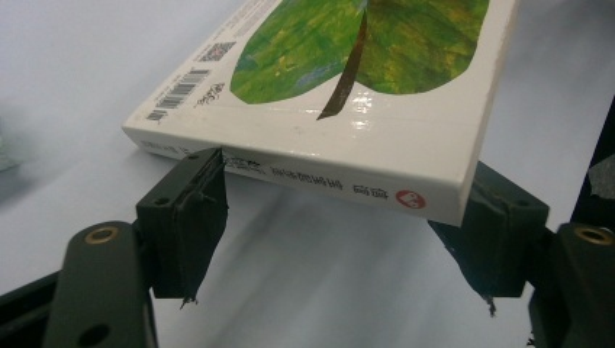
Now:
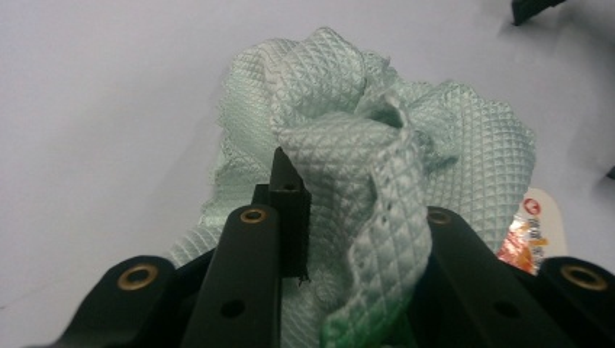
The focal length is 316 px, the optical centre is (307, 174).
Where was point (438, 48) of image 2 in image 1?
out of view
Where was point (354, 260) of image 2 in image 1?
out of view
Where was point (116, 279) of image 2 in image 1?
on the gripper
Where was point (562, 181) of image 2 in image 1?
out of view
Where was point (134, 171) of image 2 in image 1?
out of view
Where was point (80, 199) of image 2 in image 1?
out of view
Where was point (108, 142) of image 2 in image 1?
out of view
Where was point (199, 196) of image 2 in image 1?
out of view
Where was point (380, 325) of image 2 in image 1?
out of view
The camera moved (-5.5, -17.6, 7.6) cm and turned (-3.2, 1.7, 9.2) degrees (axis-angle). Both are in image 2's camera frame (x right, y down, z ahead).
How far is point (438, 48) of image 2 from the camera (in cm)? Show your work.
In image 1: out of view, so can't triangulate
Depth ≈ 16.6 cm
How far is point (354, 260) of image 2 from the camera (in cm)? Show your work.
In image 1: out of view, so can't triangulate
Depth ≈ 6.4 cm
